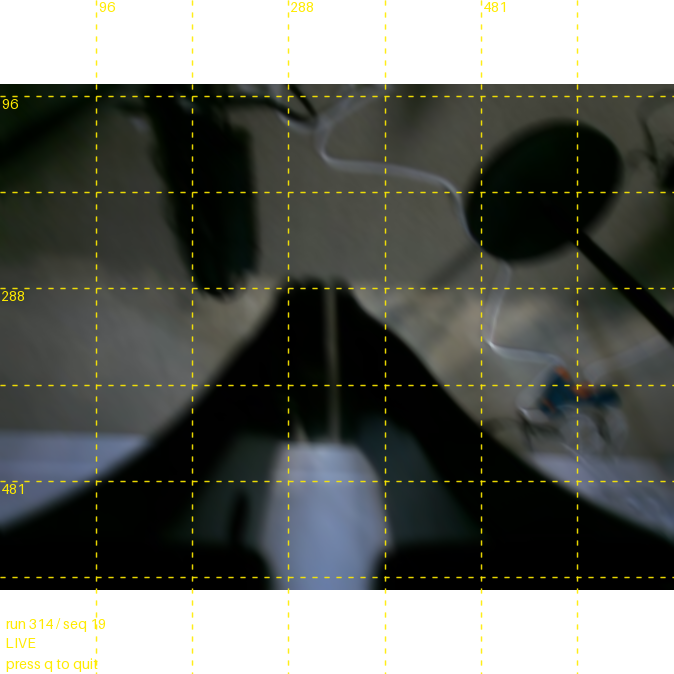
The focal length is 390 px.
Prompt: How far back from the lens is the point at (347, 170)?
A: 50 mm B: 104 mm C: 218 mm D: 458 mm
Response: D

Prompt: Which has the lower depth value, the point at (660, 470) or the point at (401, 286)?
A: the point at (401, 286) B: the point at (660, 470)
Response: A

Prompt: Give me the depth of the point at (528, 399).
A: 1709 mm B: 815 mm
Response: B

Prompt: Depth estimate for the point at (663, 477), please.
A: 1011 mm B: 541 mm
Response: A

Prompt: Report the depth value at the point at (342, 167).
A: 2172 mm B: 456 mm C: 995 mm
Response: B

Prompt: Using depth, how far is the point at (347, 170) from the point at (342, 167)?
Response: 6 mm

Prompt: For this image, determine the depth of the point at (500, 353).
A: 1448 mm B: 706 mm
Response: B

